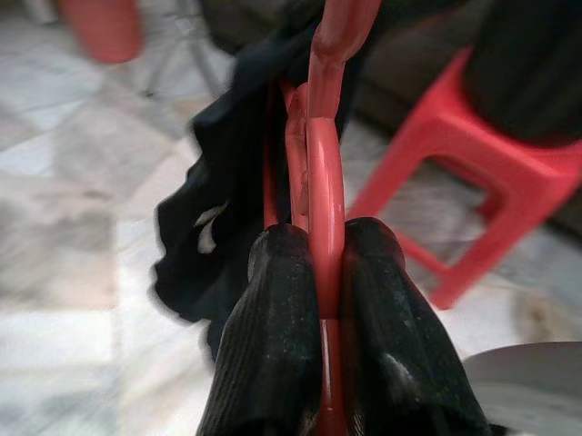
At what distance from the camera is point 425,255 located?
0.79 meters

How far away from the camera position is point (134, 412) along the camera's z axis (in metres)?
0.67

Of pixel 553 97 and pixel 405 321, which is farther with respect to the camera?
pixel 553 97

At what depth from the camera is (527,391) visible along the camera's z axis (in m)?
0.32

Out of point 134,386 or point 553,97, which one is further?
point 134,386

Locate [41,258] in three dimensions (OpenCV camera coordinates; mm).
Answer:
(-569, 97, 805)

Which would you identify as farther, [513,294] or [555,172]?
[513,294]

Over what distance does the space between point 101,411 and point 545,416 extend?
27.37 inches

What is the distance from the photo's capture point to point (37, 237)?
0.82 metres

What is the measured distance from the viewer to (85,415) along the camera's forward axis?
0.66m

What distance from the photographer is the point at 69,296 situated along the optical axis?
2.533 feet

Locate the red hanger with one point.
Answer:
(323, 181)

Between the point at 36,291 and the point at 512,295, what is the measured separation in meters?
1.10

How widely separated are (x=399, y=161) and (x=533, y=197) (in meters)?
0.23

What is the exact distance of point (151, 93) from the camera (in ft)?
3.55

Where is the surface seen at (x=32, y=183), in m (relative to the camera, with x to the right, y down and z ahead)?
(-0.648, -0.077, 0.886)

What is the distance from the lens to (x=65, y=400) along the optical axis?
0.67 metres

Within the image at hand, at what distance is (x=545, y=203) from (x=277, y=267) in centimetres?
63.8
